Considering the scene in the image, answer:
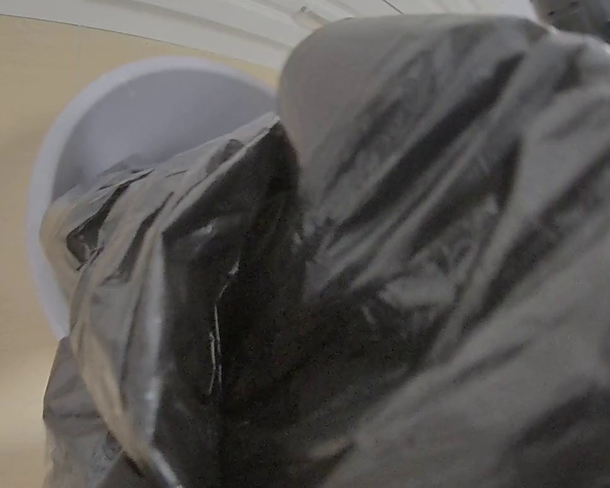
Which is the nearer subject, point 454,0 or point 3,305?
point 3,305

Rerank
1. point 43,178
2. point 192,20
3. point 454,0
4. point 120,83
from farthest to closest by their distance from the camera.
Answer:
point 454,0, point 192,20, point 120,83, point 43,178

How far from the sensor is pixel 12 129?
274 millimetres

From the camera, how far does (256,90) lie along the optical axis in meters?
0.23

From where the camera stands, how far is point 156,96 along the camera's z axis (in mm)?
187

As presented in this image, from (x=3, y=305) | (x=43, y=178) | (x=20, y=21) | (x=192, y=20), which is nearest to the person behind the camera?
(x=43, y=178)

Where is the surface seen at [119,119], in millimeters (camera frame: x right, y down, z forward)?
(-116, -78, 175)

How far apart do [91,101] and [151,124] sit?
85 mm

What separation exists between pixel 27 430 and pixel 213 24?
2.090 feet

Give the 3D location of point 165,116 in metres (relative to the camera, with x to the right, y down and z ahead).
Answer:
(-0.102, -0.094, 0.215)

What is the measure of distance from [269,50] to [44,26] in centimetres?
43.0

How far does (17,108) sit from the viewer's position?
281 mm

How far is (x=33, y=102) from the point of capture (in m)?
0.30

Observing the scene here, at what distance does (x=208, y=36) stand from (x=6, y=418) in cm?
63.4

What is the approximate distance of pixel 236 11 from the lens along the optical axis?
0.46 metres

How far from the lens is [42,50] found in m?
0.32

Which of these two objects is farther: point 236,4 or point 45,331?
point 236,4

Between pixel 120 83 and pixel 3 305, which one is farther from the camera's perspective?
pixel 3 305

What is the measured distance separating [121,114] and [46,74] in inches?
12.23

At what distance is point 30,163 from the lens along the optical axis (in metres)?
0.28

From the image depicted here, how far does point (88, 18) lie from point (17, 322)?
45.7 centimetres

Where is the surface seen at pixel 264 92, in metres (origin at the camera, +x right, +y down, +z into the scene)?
(-0.027, -0.115, 0.232)

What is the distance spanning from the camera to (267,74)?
631mm
